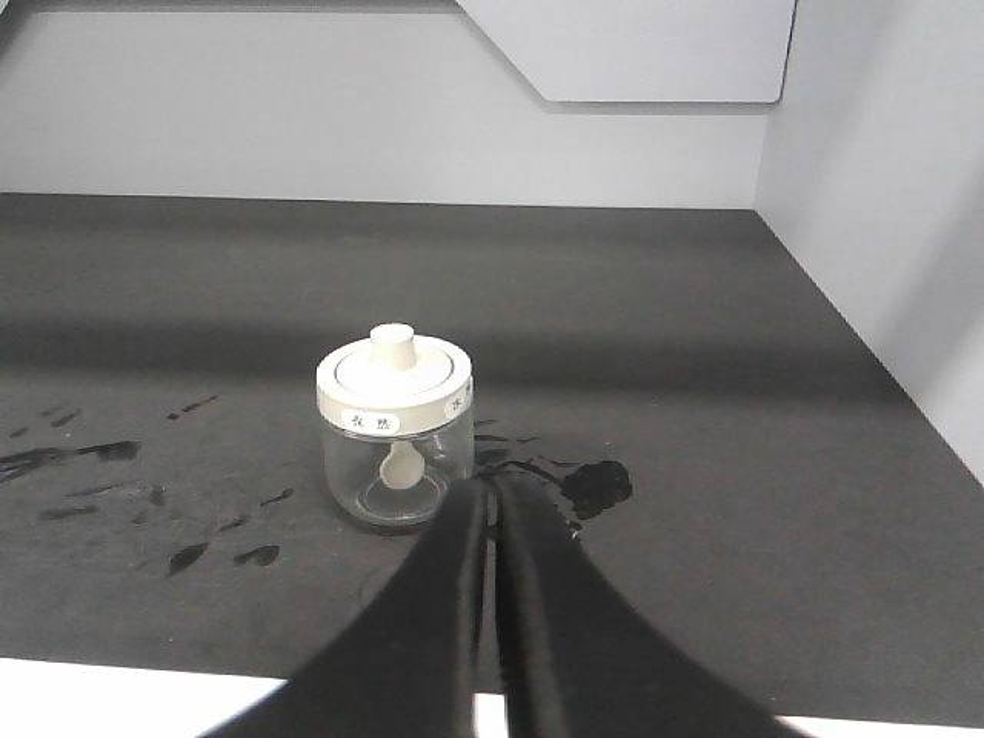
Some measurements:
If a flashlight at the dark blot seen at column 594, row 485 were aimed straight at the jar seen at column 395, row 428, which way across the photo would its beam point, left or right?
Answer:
Left.
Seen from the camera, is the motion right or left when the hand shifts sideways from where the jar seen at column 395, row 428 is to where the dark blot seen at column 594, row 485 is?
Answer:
Right.
